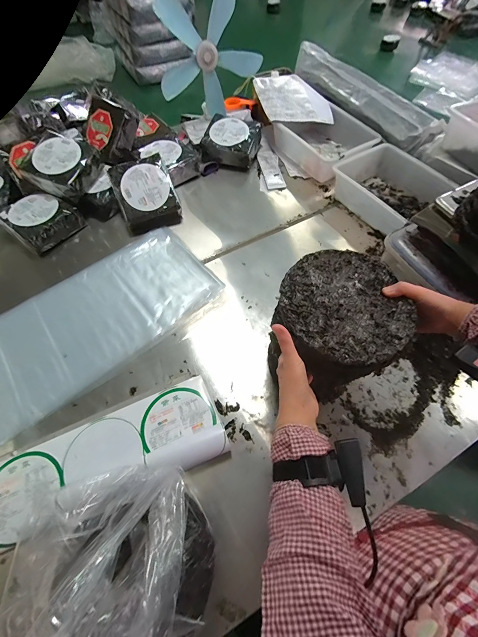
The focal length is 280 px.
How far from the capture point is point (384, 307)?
43.3cm

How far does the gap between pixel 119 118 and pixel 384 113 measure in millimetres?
933

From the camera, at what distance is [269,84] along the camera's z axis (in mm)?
1149

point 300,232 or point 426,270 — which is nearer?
point 426,270

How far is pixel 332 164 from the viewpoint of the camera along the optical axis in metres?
0.956

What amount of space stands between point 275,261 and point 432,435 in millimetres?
602

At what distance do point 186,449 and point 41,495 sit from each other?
0.962 feet

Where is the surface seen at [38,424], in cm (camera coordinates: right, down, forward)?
(-47.3, 25.1, 65.6)

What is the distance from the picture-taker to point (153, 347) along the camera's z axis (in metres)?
0.741

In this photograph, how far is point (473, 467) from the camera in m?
1.273

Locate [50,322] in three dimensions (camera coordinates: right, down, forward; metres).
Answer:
(-0.538, 0.011, 0.797)

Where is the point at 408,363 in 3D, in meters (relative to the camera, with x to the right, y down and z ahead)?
(0.434, 0.115, 0.715)

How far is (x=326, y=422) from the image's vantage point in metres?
0.652

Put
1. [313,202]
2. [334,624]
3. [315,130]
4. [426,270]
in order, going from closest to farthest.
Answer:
[334,624] → [426,270] → [313,202] → [315,130]

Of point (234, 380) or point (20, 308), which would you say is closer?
point (234, 380)

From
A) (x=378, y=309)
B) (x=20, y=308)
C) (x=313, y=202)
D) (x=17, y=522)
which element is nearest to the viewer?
(x=378, y=309)

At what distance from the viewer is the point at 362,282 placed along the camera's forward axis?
1.484 ft

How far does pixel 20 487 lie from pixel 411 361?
938 millimetres

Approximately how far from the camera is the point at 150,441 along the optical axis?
610mm

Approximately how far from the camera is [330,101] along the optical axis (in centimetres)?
109.6

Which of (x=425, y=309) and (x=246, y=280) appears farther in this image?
(x=246, y=280)

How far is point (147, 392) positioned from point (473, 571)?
0.620 metres

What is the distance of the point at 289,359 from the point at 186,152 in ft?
3.149
